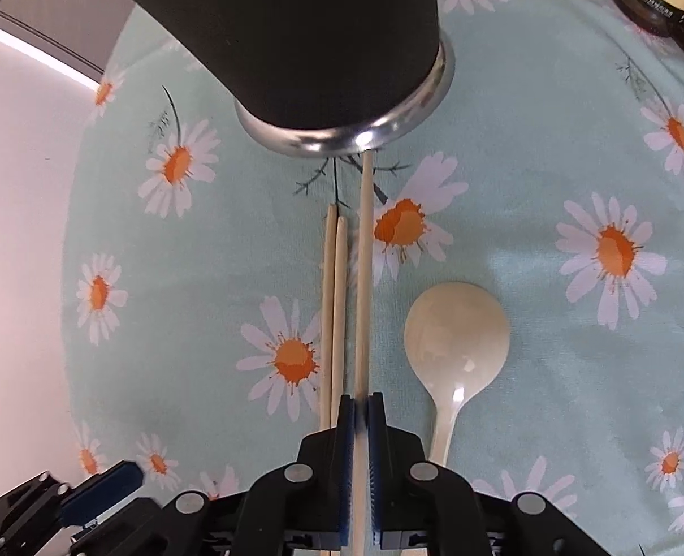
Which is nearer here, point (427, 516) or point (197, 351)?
point (427, 516)

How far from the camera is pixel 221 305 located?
0.164 meters

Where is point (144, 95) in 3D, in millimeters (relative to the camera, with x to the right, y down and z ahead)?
(-146, -140, 203)

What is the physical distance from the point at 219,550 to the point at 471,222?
14.4cm

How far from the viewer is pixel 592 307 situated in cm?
12.1

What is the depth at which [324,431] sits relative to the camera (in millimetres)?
95

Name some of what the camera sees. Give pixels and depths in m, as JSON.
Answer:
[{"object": "black utensil holder", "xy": [304, 29], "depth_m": 0.086}, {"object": "cream plastic spoon", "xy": [455, 340], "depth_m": 0.126}]

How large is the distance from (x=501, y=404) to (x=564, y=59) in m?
0.184

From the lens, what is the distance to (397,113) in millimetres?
145

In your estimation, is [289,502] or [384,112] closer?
[289,502]

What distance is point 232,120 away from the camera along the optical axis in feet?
0.578

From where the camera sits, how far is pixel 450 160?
144 mm

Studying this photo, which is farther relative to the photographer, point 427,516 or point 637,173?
point 637,173

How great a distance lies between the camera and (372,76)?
0.390ft

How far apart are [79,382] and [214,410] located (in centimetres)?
13.2

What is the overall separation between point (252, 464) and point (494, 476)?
11.7 cm

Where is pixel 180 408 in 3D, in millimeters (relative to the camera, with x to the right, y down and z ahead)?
(-90, 69, 166)

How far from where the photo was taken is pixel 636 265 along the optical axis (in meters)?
0.116
